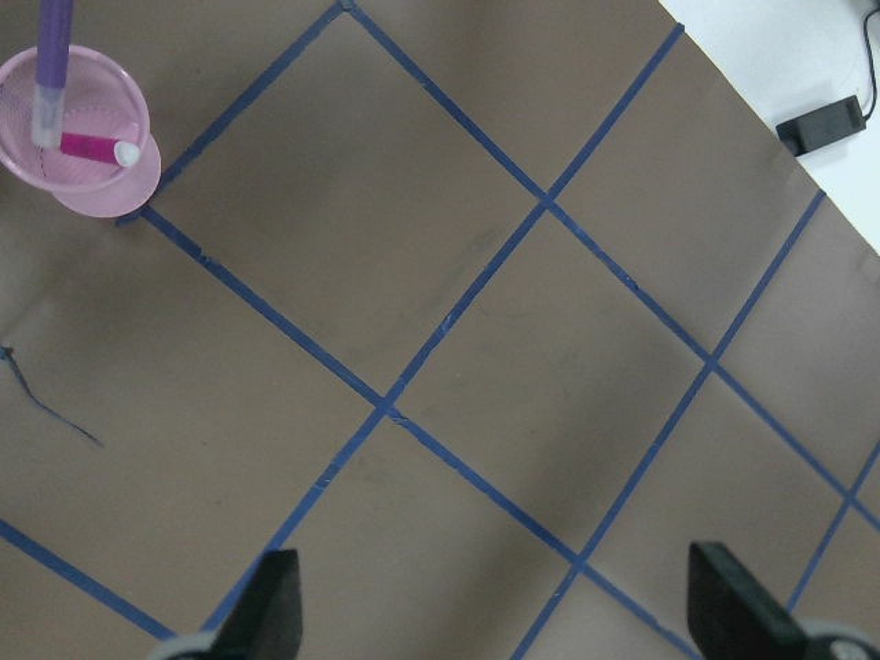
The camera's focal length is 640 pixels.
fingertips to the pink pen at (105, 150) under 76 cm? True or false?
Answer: true
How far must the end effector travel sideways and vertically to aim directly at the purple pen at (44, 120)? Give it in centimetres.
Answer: left 24.4 cm, then up 15.6 cm
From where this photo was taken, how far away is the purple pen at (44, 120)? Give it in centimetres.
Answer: 37.0 cm
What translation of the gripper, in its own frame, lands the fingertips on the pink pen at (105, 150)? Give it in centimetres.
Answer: left 22.2 cm, then up 14.2 cm, then forward 25.1 cm
